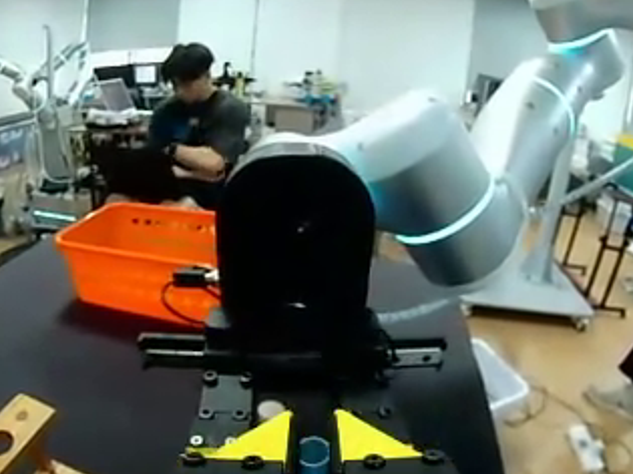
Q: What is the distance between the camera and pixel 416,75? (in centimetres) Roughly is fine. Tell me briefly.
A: Looking through the camera, pixel 416,75 is about 479 centimetres away.
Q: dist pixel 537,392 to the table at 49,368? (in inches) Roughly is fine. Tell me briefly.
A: The estimated distance from the table at 49,368 to pixel 537,392 is 66 inches.
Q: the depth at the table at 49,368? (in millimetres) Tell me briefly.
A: Relative to the camera, the table at 49,368 sits at a depth of 364 millimetres.
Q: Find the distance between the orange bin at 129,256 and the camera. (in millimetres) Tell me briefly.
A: Seen from the camera, the orange bin at 129,256 lies at a depth of 429 millimetres.
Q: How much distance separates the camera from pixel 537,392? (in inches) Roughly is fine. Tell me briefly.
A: The range from the camera to pixel 537,392 is 58 inches.
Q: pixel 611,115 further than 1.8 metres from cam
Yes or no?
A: yes
